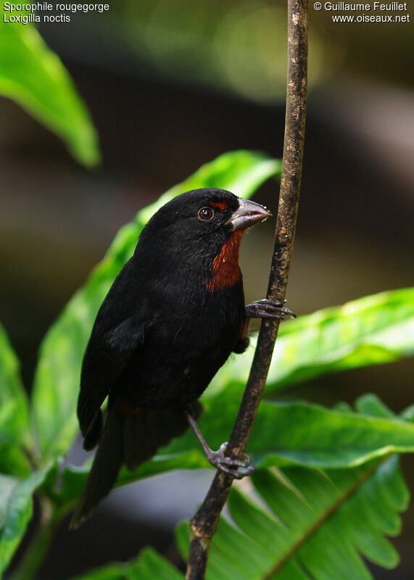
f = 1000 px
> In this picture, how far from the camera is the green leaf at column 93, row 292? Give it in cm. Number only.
42.9
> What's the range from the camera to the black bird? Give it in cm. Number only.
33.7
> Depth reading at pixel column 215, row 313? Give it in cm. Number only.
33.6
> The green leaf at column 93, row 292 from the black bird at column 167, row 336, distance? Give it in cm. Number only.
9.9
